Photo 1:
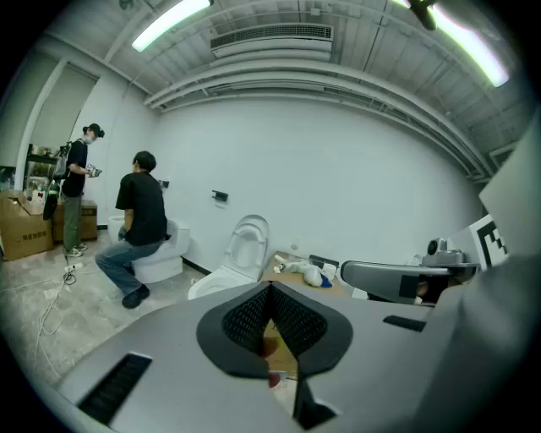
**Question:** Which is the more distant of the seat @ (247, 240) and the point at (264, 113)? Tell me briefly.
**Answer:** It would be the point at (264, 113).

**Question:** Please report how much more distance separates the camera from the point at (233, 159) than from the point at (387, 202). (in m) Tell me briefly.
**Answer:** My estimate is 0.36 meters.

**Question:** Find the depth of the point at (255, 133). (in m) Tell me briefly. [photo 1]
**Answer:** 1.36 meters, roughly.

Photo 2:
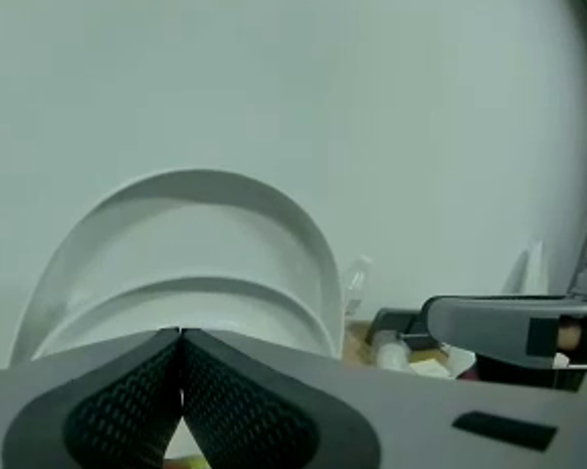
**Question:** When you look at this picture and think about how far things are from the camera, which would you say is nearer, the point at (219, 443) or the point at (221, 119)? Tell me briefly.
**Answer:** The point at (219, 443) is closest.

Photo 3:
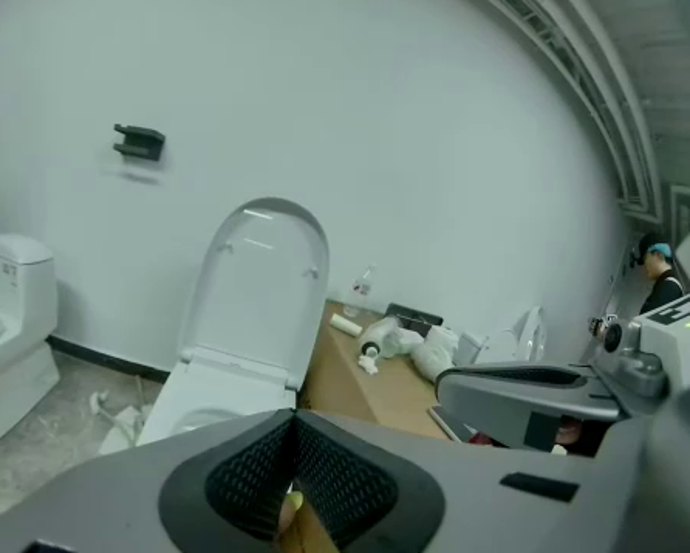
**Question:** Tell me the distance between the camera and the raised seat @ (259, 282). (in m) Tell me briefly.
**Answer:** That's 0.64 meters.

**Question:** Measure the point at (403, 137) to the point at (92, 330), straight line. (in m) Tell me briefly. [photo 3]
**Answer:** Roughly 1.63 meters.

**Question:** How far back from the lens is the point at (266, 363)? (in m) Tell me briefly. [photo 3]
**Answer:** Somewhere near 0.66 meters.

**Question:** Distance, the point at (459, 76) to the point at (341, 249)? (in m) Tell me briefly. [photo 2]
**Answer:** My estimate is 0.58 meters.

